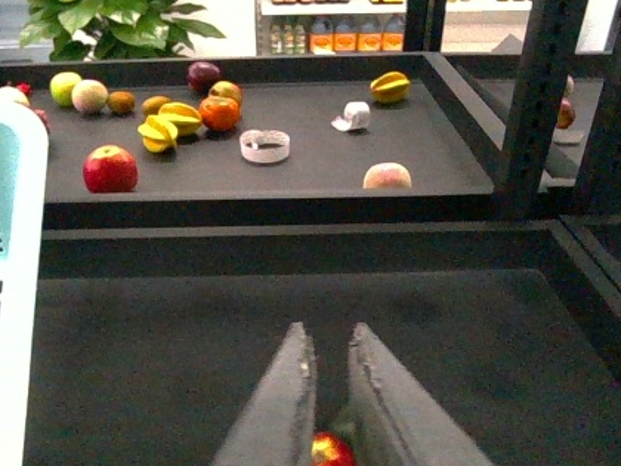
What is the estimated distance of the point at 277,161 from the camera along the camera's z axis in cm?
113.9

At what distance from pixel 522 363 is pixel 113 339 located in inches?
19.39

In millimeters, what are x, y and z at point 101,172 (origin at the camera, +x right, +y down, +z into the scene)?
(-360, -104, 988)

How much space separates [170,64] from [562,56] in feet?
3.40

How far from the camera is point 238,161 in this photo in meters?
1.14

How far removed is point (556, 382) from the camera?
0.69 meters

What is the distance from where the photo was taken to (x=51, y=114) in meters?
1.34

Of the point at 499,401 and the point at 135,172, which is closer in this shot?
the point at 499,401

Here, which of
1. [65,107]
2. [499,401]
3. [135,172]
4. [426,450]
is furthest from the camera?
[65,107]

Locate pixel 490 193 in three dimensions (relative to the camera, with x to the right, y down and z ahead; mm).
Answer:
(265, -60, 891)

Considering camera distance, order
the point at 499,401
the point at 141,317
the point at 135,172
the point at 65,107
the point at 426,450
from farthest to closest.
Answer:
the point at 65,107 → the point at 135,172 → the point at 141,317 → the point at 499,401 → the point at 426,450

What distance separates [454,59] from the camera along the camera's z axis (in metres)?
1.58

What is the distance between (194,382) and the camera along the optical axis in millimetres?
671

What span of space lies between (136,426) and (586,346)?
53.1cm

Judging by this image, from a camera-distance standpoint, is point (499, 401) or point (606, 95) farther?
point (606, 95)

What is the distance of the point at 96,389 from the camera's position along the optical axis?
65.5cm

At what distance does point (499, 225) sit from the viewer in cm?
84.9

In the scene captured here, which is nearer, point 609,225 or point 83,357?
point 83,357

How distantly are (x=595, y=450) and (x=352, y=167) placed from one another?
64.4cm

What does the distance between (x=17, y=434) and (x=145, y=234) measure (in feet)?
1.70

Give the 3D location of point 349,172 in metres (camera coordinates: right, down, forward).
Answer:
(0.072, -0.114, 1.107)

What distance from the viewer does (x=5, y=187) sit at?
411mm
